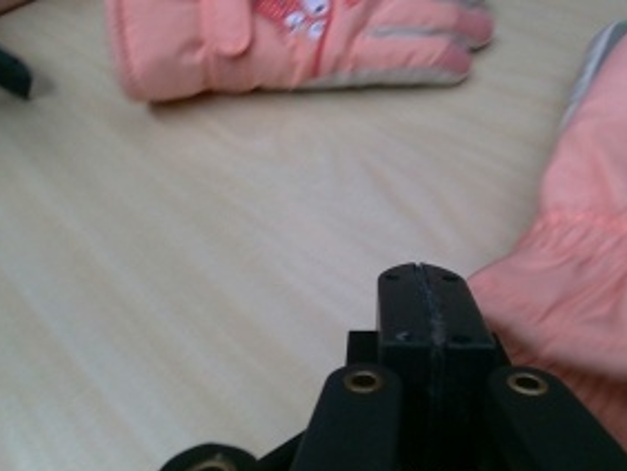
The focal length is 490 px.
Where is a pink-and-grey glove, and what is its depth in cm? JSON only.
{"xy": [194, 47], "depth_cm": 23.9}
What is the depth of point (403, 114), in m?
0.257
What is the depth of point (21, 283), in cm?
21.0
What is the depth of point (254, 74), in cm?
25.3
